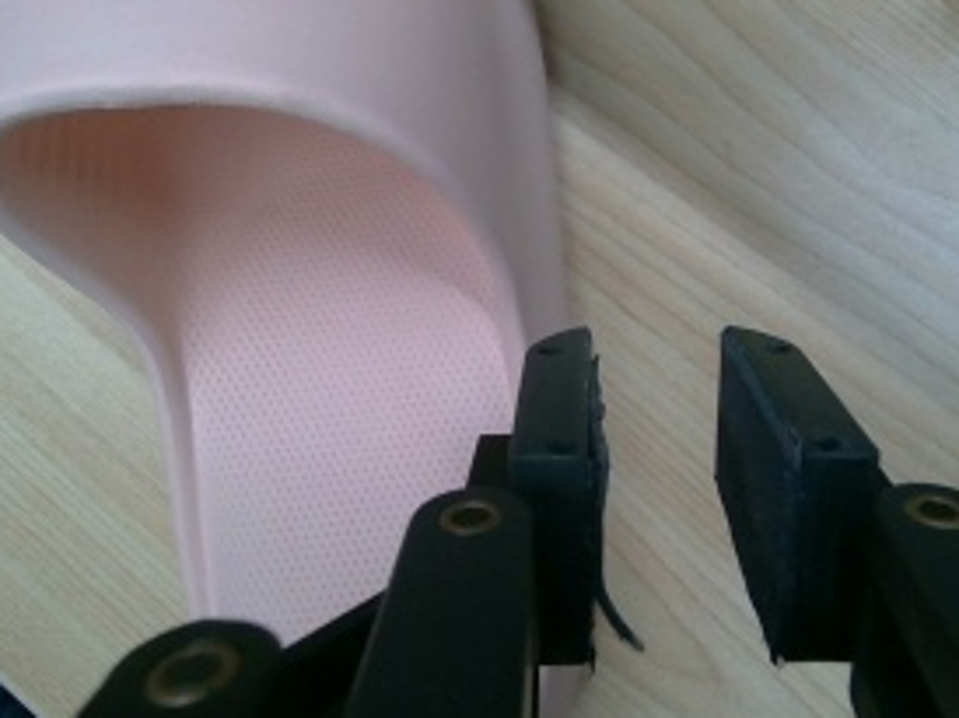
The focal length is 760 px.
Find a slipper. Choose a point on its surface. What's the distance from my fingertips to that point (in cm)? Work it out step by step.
Where the fingertips would meet: at (653, 380), depth ≈ 11.2 cm
Slipper: at (257, 145), depth ≈ 17.6 cm
Forward = object depth - fingertip depth = 17.6 - 11.2 = 6.4 cm
Right of the fingertips ≈ -8.7 cm
Down from the fingertips ≈ -5.1 cm
Distance = sqrt(forward^2 + right^2 + down^2) = sqrt(6.4^2 + (-8.7)^2 + (-5.1)^2) = 11.9 cm
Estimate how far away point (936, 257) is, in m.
0.186
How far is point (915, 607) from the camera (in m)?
0.061
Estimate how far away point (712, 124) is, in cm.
19.1
